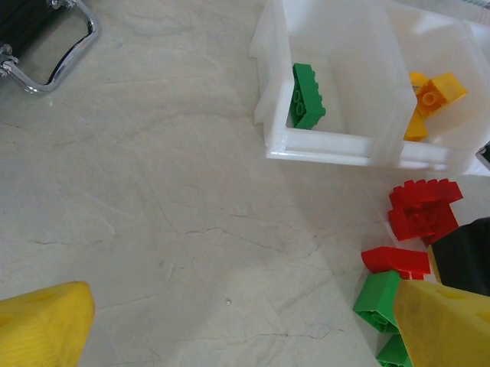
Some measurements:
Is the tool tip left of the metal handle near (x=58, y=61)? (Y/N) N
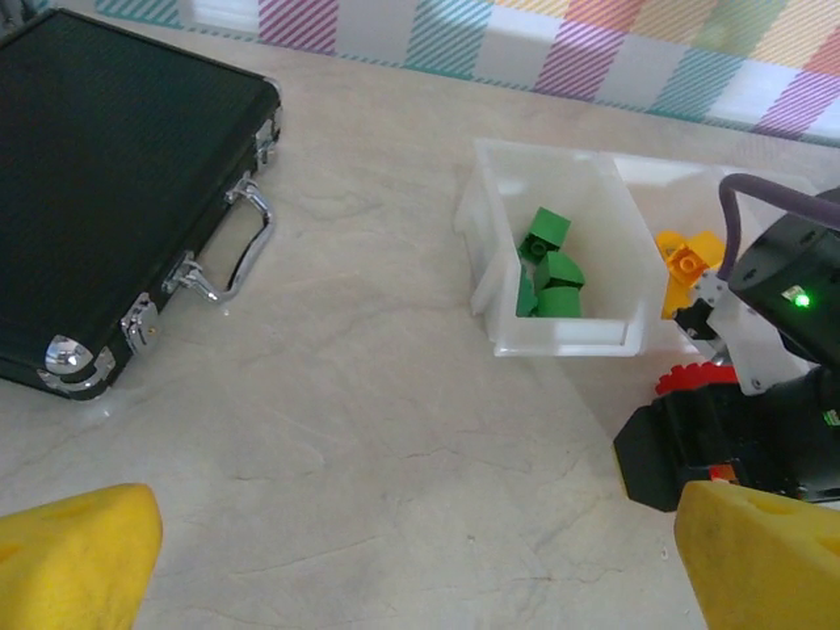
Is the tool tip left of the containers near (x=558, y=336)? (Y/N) Y
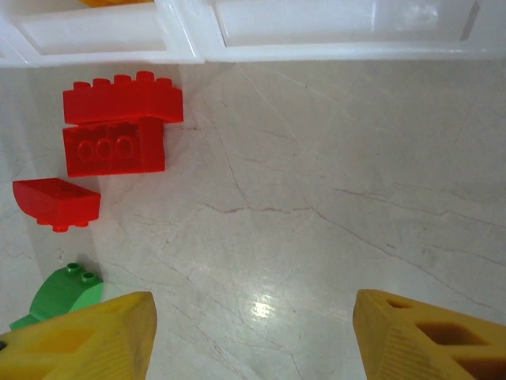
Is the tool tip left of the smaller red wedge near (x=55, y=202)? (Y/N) N
